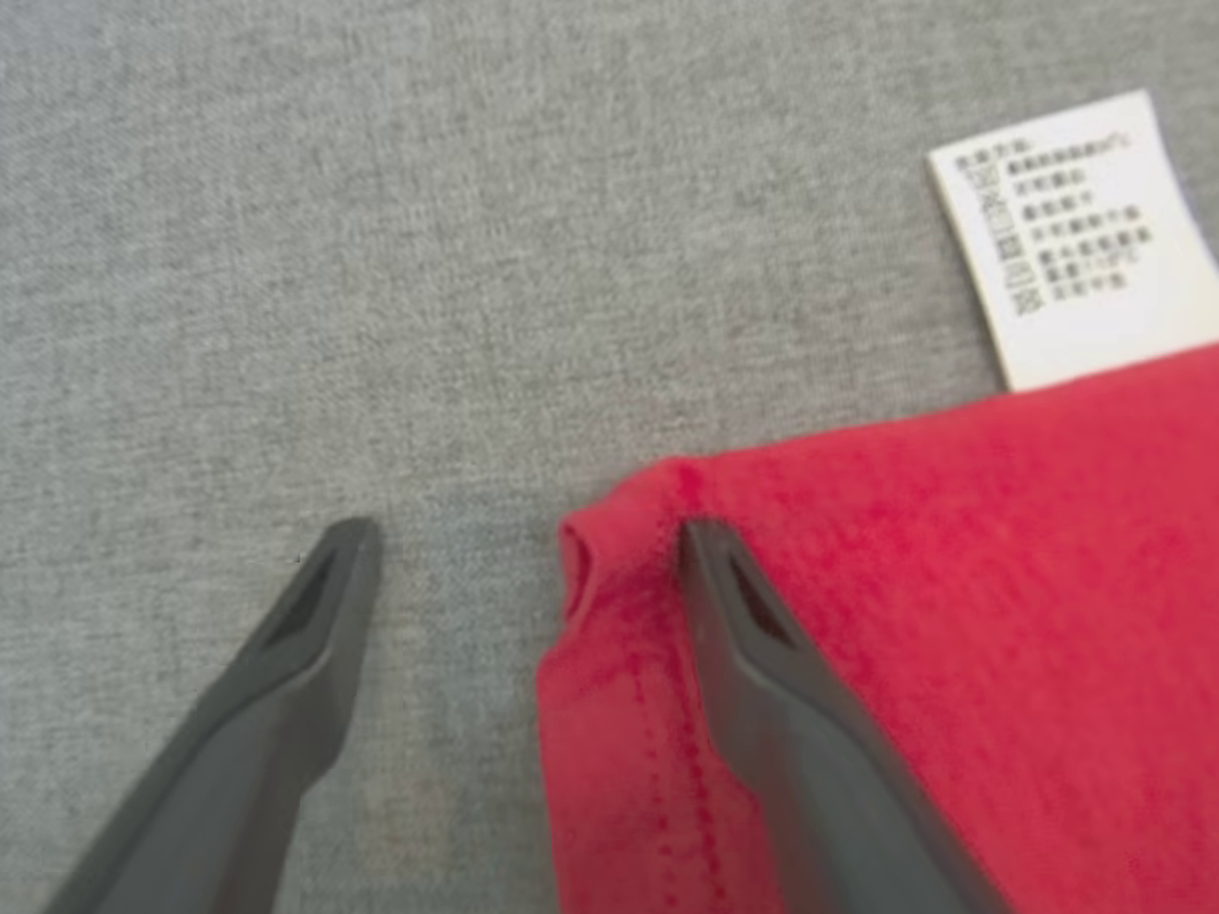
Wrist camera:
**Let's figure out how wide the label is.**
2.7 centimetres

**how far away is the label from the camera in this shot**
9.1 centimetres

